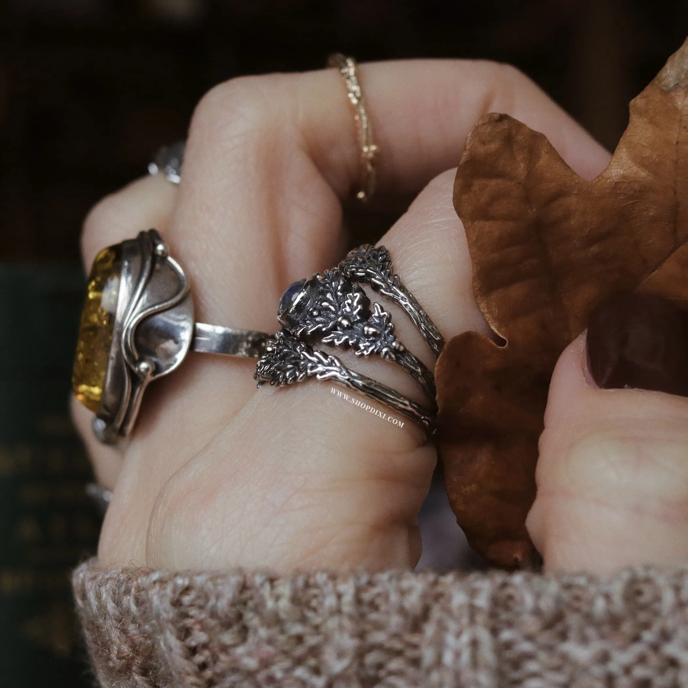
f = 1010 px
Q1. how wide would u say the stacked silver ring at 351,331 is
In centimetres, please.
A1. 2 centimetres

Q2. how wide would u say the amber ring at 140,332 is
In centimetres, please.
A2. 2 centimetres

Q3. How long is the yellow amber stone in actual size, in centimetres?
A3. 2 centimetres

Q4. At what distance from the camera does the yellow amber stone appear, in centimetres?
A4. 13 centimetres

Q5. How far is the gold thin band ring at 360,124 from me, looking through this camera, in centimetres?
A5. 14 centimetres

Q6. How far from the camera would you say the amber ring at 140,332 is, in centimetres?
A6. 13 centimetres

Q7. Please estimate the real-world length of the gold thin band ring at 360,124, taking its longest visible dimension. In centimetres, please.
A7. 2 centimetres

